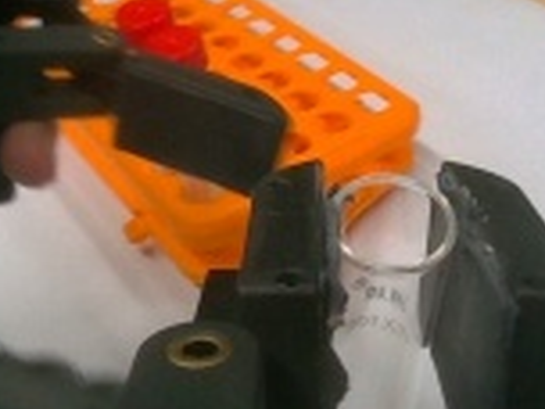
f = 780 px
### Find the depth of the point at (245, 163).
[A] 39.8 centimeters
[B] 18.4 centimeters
B

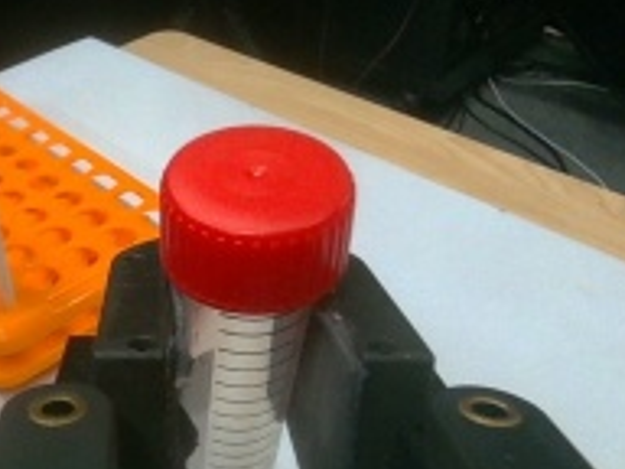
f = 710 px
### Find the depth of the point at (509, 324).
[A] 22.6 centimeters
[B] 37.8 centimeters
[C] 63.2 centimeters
B

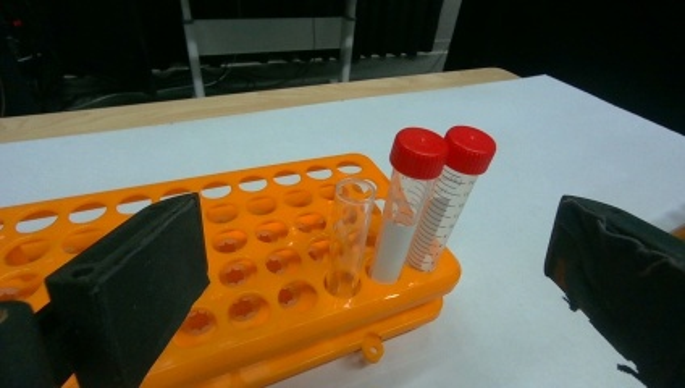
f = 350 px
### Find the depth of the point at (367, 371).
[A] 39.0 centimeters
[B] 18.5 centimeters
B

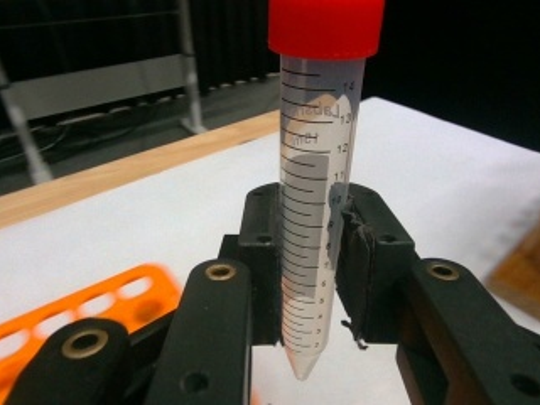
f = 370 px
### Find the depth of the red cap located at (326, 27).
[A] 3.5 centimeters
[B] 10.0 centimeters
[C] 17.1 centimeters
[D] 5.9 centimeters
D

